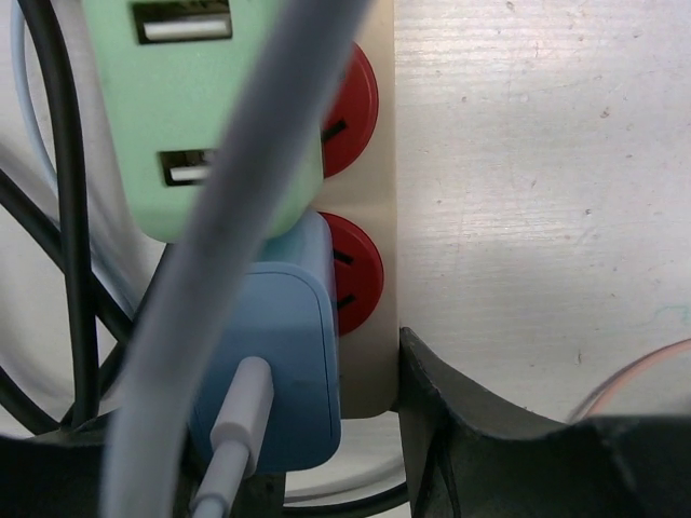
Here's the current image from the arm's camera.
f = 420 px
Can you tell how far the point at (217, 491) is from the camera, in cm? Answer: 7
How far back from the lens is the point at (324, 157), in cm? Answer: 10
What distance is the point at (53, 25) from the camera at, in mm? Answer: 116
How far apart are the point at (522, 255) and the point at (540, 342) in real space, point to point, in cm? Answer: 4
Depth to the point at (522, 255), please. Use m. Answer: 0.14
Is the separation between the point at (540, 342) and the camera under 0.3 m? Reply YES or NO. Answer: YES
